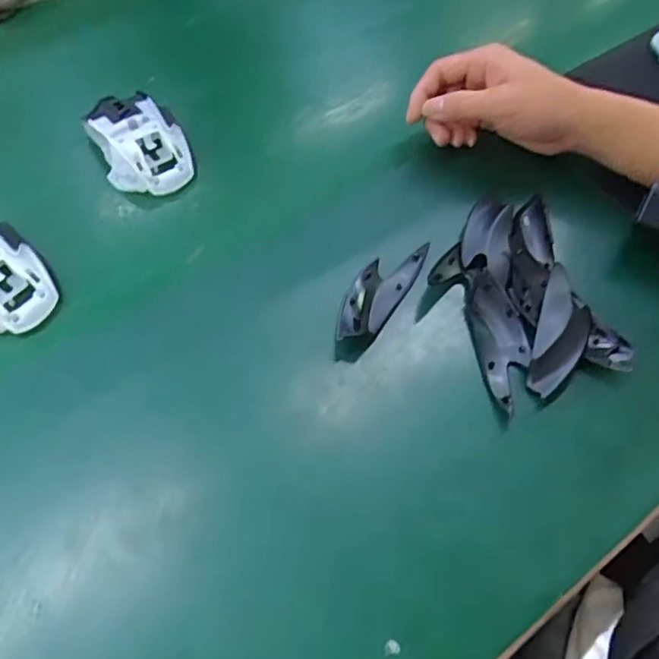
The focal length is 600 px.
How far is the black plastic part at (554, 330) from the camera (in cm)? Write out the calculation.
Endpoints: (564, 269), (534, 394)
Actual size ≈ 8.4 cm
Size in the image = sqrt((564 - 534)^2 + (394 - 269)^2) = 129 px
Distance from the camera = focal length * actual size / size in the image = 600 * 8.4 / 129 = 39.1 cm
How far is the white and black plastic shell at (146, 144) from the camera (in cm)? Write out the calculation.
Endpoints: (112, 96), (158, 196)
Actual size ≈ 8.6 cm
Size in the image = sqrt((158 - 112)^2 + (196 - 96)^2) = 110 px
Distance from the camera = focal length * actual size / size in the image = 600 * 8.6 / 110 = 46.9 cm
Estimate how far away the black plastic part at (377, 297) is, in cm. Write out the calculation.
Endpoints: (425, 243), (357, 337)
Actual size ≈ 7.9 cm
Size in the image = sqrt((425 - 357)^2 + (337 - 243)^2) = 116 px
Distance from the camera = focal length * actual size / size in the image = 600 * 7.9 / 116 = 40.9 cm
